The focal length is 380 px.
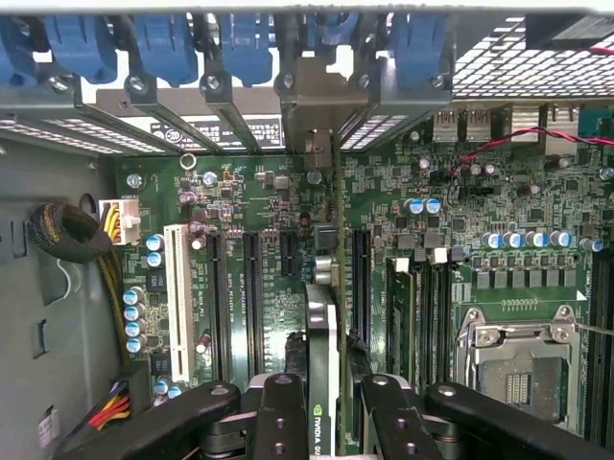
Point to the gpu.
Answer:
[325, 383]

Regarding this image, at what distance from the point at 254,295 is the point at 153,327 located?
60 millimetres

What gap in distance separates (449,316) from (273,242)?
0.111 meters

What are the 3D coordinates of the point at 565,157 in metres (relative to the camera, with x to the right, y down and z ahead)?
(0.142, -0.042, 0.205)

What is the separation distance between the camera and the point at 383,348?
8.70 inches

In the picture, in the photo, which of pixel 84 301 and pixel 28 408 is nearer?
pixel 28 408

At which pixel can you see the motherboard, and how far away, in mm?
(260,277), 217 mm

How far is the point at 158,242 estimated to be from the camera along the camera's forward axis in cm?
20.6

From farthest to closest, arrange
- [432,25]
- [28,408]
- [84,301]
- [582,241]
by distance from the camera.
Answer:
1. [582,241]
2. [84,301]
3. [28,408]
4. [432,25]

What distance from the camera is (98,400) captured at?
7.71 inches

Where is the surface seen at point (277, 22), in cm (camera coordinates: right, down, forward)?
(-0.7, -5.2, 9.2)

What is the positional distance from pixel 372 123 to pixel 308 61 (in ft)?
0.117

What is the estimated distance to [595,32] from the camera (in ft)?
0.258

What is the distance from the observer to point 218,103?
106 millimetres

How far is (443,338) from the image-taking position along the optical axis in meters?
0.221

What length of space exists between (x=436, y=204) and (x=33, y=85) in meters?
0.181

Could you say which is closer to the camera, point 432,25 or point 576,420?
point 432,25

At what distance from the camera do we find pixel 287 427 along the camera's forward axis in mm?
82

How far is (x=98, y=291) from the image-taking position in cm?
20.2
